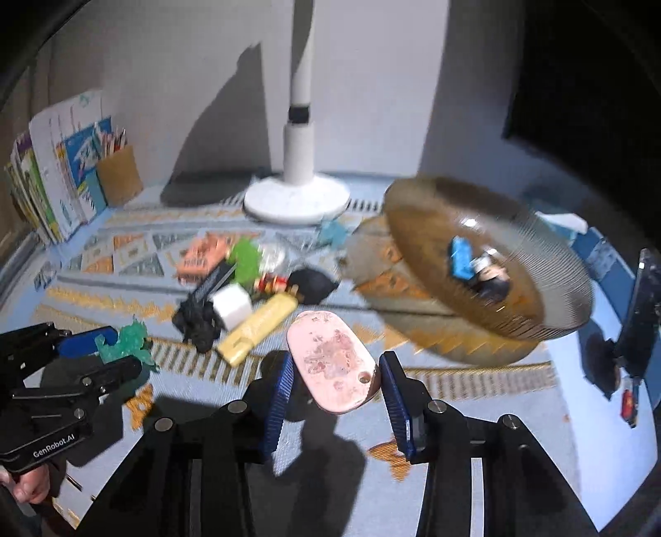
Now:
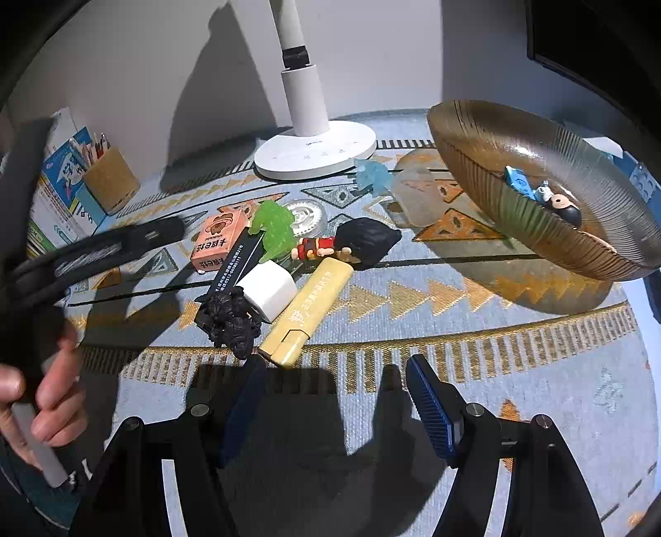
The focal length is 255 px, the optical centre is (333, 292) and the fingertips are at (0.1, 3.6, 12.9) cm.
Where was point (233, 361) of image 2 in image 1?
[194, 354]
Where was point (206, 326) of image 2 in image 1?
[179, 325]
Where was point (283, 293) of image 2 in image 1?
[241, 311]
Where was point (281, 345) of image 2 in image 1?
[232, 348]
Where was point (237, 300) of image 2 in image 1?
[207, 309]
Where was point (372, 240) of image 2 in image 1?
[314, 286]
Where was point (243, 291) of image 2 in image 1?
[212, 304]
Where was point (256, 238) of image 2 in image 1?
[230, 266]
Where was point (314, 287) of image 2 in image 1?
[264, 313]
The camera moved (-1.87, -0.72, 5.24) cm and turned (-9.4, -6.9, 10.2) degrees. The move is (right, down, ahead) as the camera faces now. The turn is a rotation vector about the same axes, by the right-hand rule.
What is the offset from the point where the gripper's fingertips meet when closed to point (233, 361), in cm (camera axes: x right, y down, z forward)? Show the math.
Match in image 1: (194, 354)
Lens distortion: too large to triangulate
Depth by eye ≈ 15.2 cm
Right of the camera ≈ -6.4 cm
Down from the camera ≈ 4.4 cm
From the fingertips = (right, down, depth) - fingertips = (-6.4, 4.4, 15.2) - (0.1, 3.6, 12.9) = (-6.5, 0.8, 2.3) cm
Would closing now pinch that exact spot? no
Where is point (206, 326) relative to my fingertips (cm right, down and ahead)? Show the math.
Match in image 1: (179, 325)
Lens distortion: too large to triangulate
Depth by eye ≈ 16.1 cm
Right of the camera ≈ -8.8 cm
Down from the camera ≈ 2.4 cm
From the fingertips = (right, down, depth) - fingertips = (-8.8, 2.4, 16.1) - (0.1, 3.6, 12.9) = (-8.9, -1.2, 3.2) cm
Would closing now pinch that exact spot? no
